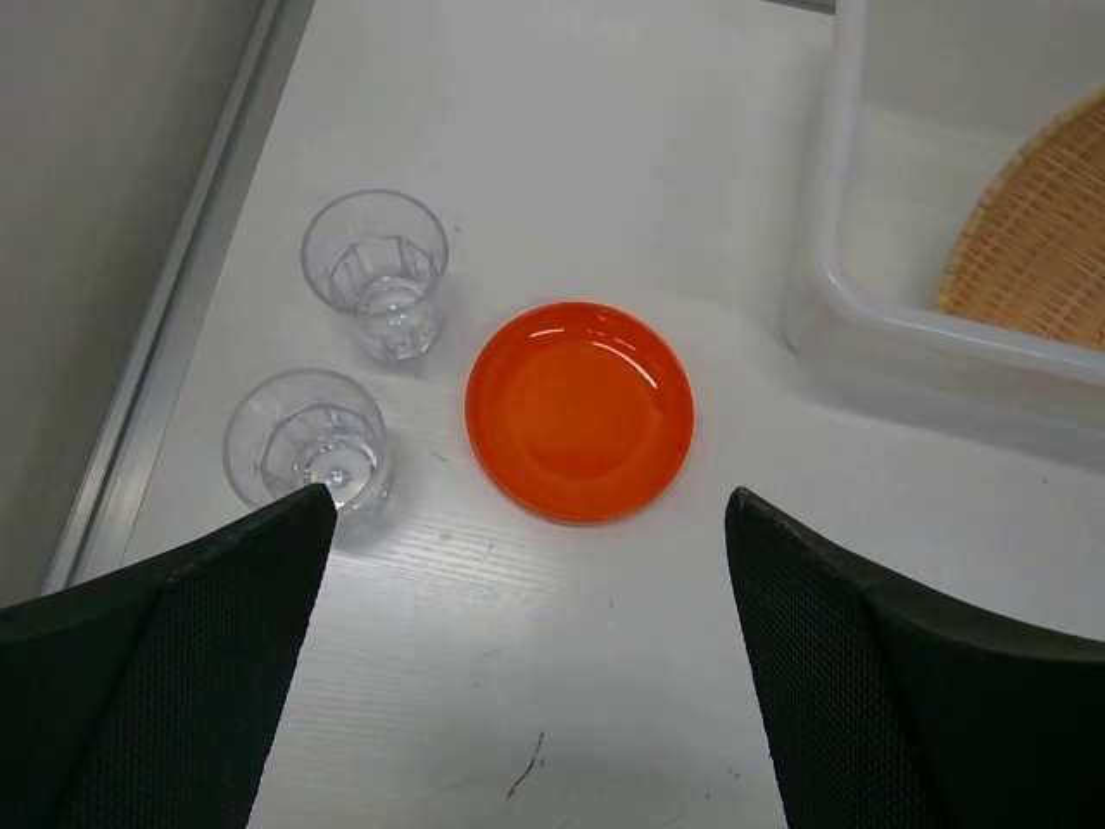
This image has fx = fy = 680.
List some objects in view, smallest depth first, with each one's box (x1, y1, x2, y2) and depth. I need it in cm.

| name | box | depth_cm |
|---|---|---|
| clear drinking glass | [223, 370, 394, 523] | 40.6 |
| clear drinking glass | [300, 190, 449, 363] | 45.1 |
| orange plate | [466, 302, 694, 523] | 45.7 |
| woven wicker basket | [938, 86, 1105, 351] | 48.7 |
| white plastic bin | [784, 0, 1105, 428] | 54.9 |

